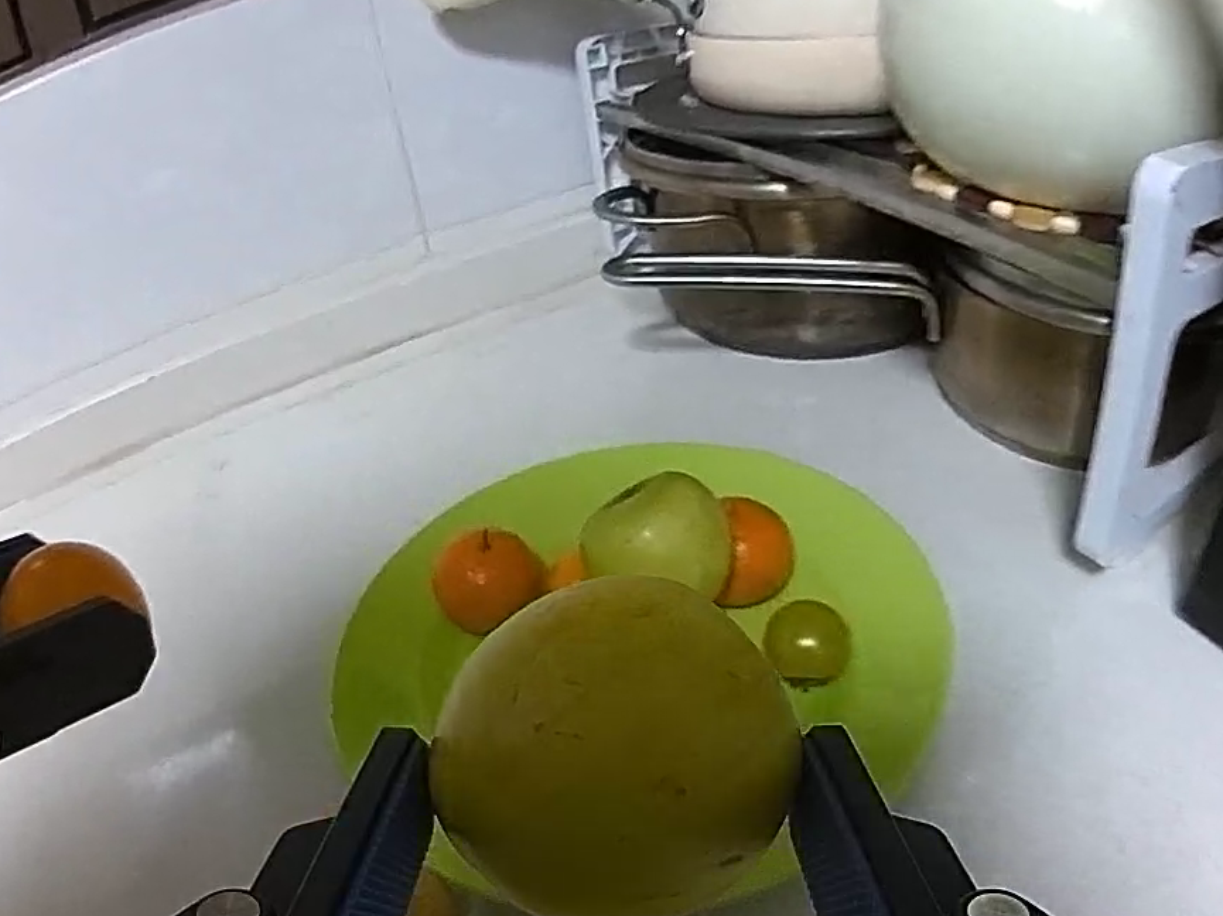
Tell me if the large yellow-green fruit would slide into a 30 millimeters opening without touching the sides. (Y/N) N
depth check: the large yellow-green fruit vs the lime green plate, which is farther The lime green plate
